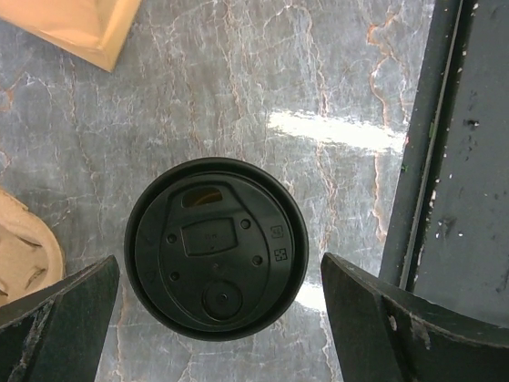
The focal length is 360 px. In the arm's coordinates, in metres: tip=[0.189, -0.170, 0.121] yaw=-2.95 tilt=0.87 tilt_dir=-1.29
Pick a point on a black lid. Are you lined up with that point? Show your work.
Black lid: at (216, 242)
Where the gripper would land, going straight down: (221, 261)
Error right in the image ≈ -0.002 m
Error up in the image ≈ 0.009 m
Image right, in the arm's axes = (cos(yaw), sin(yaw)) = (cos(-2.95), sin(-2.95)) = (-0.982, -0.190)
Image up, in the arm's axes = (-sin(yaw), cos(yaw)) = (0.190, -0.982)
Move = error right × image right + error up × image up = -0.002 × (-0.982, -0.190) + 0.009 × (0.190, -0.982) = (0.004, -0.008) m
Target = tip + move = (0.189, -0.170) + (0.004, -0.008) = (0.193, -0.178) m
Length of the move = √(0.004² + (-0.008)²) = 0.009 m
Lined up (within 0.02 m)? 0.009 < 0.02, so yes
